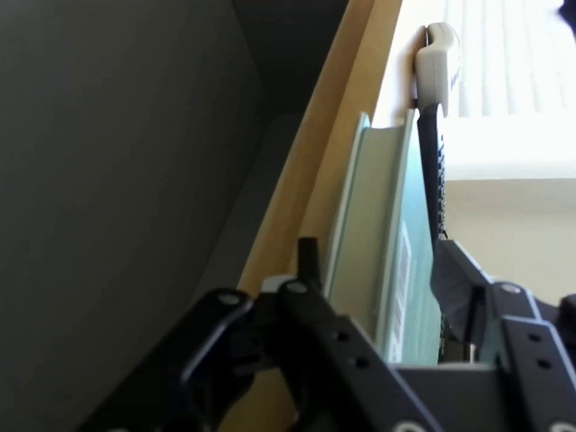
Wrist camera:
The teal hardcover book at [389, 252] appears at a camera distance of 15.8 cm.
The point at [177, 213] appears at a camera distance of 46.3 cm.
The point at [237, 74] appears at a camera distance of 56.5 cm.
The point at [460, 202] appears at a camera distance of 82.3 cm.
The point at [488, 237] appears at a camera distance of 76.7 cm.
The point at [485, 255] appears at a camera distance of 74.7 cm.
